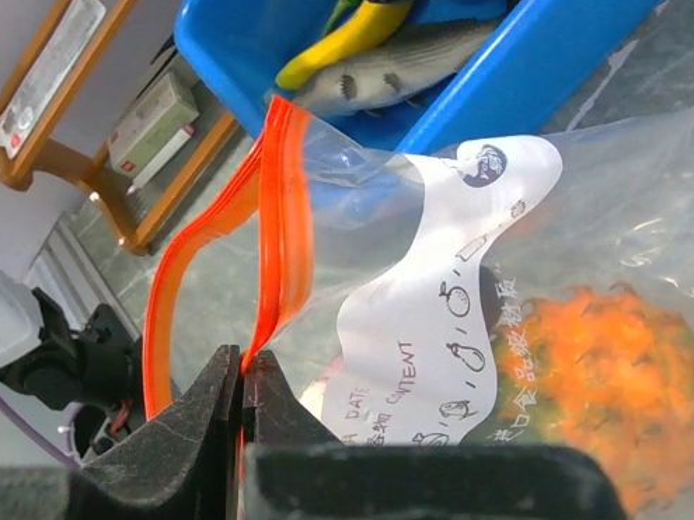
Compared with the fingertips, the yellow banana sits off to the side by 0.092 metres to the right.
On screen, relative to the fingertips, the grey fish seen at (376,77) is higher.
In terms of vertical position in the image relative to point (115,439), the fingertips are further up.
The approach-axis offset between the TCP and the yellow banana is 0.409 metres.
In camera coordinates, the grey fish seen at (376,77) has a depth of 0.470 metres.
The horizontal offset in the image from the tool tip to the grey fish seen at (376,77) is 0.087 metres to the right.
